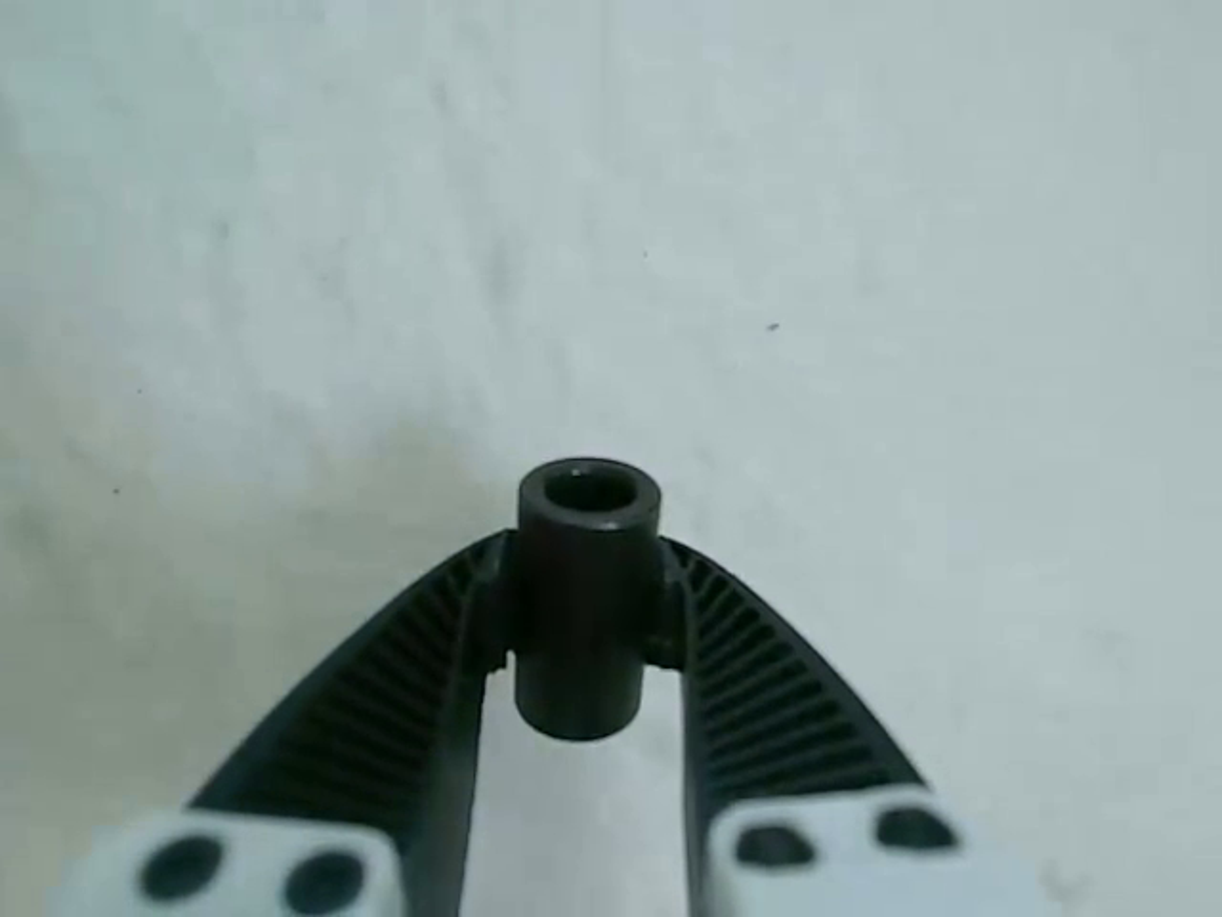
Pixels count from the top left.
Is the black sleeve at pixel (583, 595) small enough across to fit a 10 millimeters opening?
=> No
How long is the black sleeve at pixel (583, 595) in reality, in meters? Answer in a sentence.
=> The real-world length of the black sleeve at pixel (583, 595) comes to approximately 0.041 meters.
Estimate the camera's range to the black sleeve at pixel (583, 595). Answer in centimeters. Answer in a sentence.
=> Looking through the camera, the black sleeve at pixel (583, 595) is about 11.6 centimeters away.
